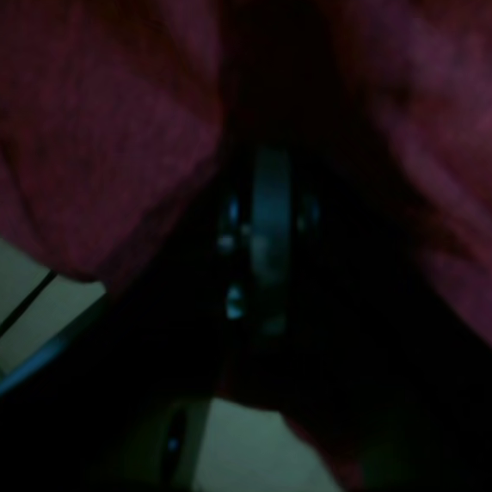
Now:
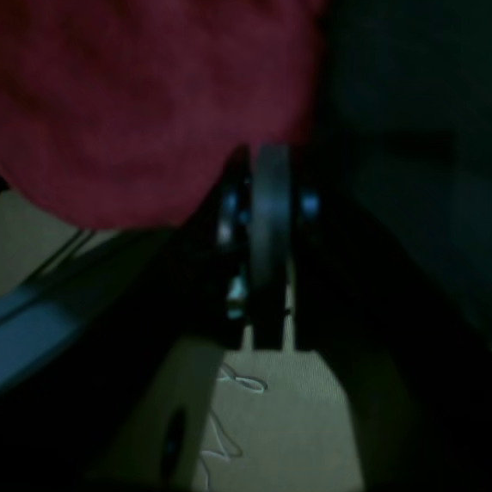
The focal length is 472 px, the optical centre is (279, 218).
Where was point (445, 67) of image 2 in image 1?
out of view
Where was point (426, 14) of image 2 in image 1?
out of view
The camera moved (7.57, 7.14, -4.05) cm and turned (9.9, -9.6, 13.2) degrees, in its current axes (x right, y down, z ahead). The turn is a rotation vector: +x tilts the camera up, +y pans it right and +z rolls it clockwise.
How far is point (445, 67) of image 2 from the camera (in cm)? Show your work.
In image 1: out of view, so can't triangulate
Estimated depth ~ 13.1 cm
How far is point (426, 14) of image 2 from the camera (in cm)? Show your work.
In image 1: out of view, so can't triangulate
Estimated depth ~ 12.8 cm
